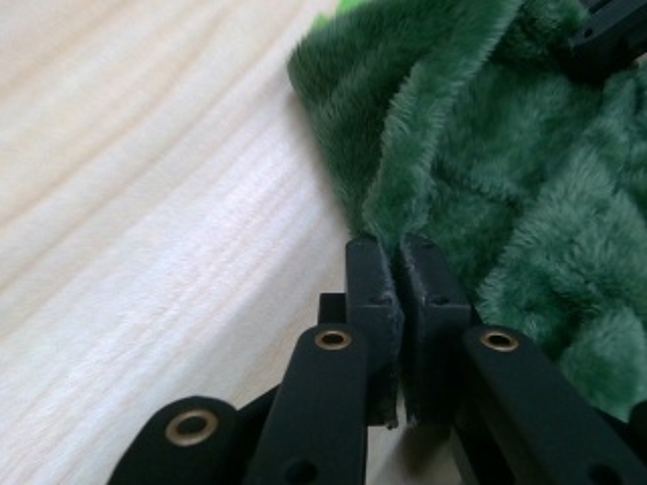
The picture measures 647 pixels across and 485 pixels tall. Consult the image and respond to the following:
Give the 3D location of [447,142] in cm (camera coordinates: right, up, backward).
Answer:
(3.7, 2.9, -12.6)

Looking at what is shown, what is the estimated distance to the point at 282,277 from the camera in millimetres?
127

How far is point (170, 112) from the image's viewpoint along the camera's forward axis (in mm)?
143

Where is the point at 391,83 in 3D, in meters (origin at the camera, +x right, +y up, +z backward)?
(0.019, 0.044, -0.121)

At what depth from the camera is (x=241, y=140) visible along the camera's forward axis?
0.142 m

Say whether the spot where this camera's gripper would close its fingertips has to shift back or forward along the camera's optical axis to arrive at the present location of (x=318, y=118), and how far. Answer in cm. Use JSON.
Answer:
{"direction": "forward", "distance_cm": 2.0}

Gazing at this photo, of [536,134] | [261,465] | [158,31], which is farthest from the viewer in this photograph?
[158,31]

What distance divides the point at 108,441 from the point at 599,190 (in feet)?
0.423

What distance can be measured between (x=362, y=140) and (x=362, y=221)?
26 millimetres

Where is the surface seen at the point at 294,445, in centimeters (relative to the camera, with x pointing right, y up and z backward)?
(-0.3, -2.4, -5.2)

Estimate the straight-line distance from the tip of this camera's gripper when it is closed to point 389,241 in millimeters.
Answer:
12

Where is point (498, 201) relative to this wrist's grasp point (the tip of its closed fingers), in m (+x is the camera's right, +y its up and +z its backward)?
(0.030, 0.019, -0.002)

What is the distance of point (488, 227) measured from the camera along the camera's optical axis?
4.31 inches

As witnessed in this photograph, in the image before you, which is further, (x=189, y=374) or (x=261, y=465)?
(x=189, y=374)

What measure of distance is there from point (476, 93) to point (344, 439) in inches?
4.74

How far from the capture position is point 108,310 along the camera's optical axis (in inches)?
4.70

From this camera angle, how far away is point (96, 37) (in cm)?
15.1

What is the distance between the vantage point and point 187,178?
13.5 cm

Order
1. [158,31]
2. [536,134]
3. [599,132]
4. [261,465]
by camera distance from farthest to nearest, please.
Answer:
[158,31]
[536,134]
[599,132]
[261,465]

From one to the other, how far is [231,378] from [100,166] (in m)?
0.074

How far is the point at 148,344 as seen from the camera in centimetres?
11.7

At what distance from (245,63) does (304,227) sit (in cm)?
6.4

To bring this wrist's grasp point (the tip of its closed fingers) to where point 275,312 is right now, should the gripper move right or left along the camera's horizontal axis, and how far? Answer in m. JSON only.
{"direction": "left", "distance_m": 0.030}

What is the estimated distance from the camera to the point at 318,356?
68mm

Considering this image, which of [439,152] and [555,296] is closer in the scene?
[555,296]

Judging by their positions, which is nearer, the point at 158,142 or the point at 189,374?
the point at 189,374
